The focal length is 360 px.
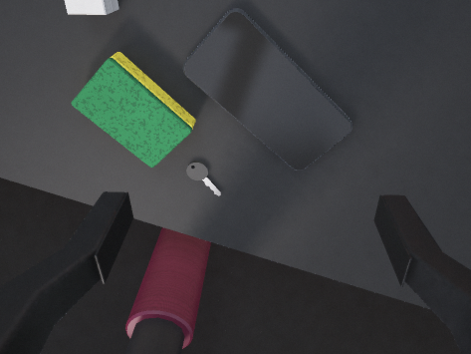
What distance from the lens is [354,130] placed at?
34.0 cm

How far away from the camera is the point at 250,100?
1.060 feet

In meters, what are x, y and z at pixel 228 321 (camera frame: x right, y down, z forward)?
(-0.012, 0.283, 0.735)

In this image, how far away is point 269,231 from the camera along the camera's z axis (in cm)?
41.7

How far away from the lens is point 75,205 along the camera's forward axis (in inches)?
33.00

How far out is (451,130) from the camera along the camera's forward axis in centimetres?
33.2

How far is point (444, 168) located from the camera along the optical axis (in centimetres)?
35.4

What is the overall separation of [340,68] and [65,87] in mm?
251

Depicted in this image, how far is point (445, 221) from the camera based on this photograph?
0.39m

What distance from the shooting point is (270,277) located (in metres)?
0.86

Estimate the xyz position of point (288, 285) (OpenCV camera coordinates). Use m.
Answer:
(0.125, 0.253, 0.861)

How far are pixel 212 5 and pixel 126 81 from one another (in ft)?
0.31

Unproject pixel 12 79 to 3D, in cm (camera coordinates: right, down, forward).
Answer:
(-20.3, -9.0, 34.0)

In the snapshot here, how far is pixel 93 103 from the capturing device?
1.045ft
